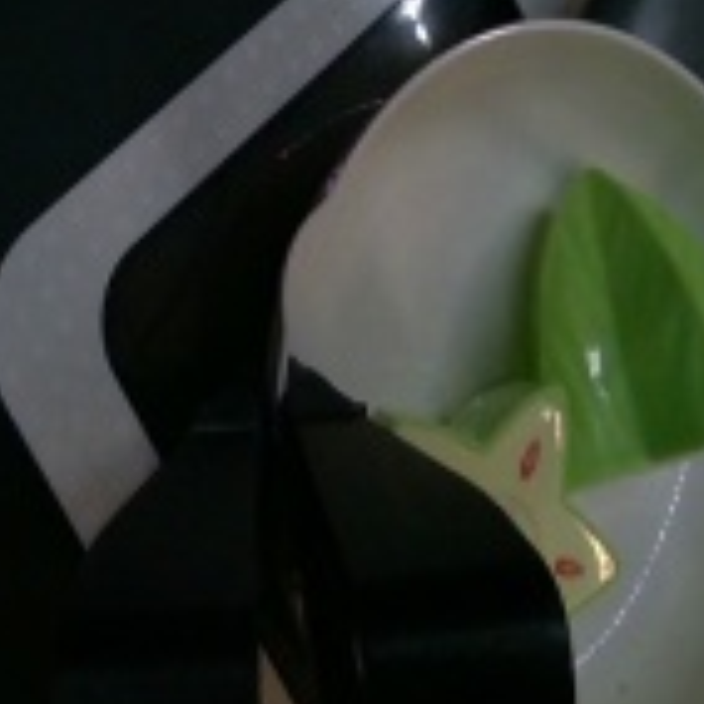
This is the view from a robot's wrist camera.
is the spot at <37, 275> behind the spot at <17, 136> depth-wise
Nope
